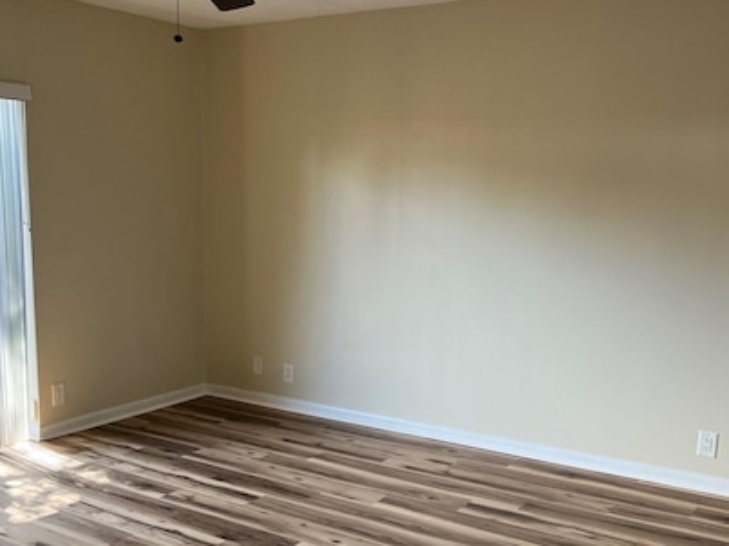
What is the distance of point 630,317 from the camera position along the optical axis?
450cm

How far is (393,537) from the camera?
3.71 meters

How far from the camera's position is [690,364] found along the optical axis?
436 centimetres

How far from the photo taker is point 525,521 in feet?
12.8

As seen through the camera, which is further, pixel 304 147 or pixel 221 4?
pixel 304 147

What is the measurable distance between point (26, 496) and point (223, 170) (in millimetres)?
2624

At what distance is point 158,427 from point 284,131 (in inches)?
80.4

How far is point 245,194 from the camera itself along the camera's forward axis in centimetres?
577

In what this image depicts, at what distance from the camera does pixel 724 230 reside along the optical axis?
4.25 metres

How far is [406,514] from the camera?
13.0ft

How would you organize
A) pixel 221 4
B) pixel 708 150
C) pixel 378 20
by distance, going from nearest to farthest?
pixel 221 4
pixel 708 150
pixel 378 20

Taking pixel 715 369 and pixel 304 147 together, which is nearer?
pixel 715 369

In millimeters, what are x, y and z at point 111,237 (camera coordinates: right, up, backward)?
(-1562, 216, -5253)

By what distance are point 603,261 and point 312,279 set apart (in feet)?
6.15

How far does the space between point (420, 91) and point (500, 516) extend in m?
2.45

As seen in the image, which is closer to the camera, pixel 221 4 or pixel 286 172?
pixel 221 4

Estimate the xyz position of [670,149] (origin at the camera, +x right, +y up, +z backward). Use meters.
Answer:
(1.50, 0.60, -4.37)

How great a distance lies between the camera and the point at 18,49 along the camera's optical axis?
464 cm

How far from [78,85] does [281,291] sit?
1780 mm

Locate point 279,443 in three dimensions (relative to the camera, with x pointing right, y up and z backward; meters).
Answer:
(-0.50, -1.00, -4.97)

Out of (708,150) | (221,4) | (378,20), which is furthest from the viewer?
(378,20)

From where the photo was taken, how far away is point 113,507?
3943 millimetres

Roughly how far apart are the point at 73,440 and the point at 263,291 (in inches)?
62.2
